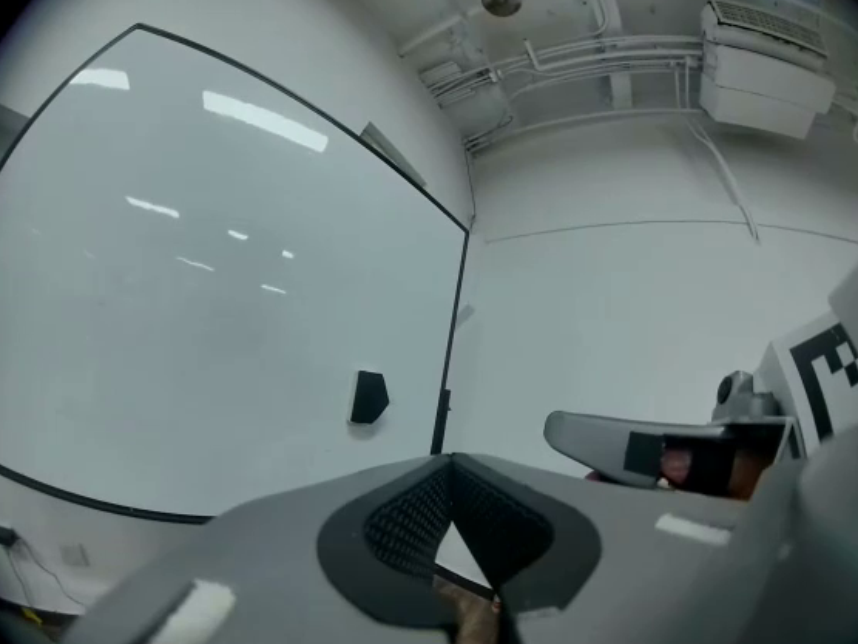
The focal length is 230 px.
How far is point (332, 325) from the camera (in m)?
0.442
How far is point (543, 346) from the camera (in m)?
1.174
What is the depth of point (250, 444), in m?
0.308
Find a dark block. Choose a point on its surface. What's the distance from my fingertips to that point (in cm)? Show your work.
Where the fingertips would meet: pixel (470, 450), depth ≈ 11.0 cm
Dark block: pixel (368, 397), depth ≈ 46.8 cm
Forward = object depth − fingertip depth = 46.8 − 11.0 = 35.8 cm
Right of the fingertips ≈ -19.0 cm
Down from the fingertips ≈ 6.2 cm
Distance = √(forward² + right² + down²) = √(35.8² + (-19.0)² + 6.2²) = 41.0 cm
